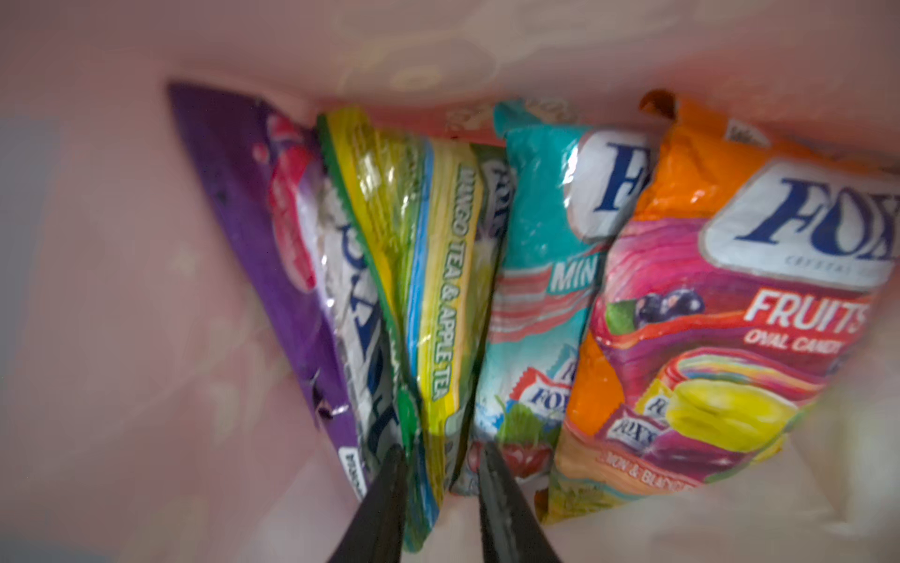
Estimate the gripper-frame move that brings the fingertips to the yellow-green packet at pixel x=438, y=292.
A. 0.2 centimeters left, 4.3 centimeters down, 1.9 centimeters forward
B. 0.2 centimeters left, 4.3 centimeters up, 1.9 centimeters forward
B

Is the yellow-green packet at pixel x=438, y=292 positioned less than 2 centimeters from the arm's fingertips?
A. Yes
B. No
B

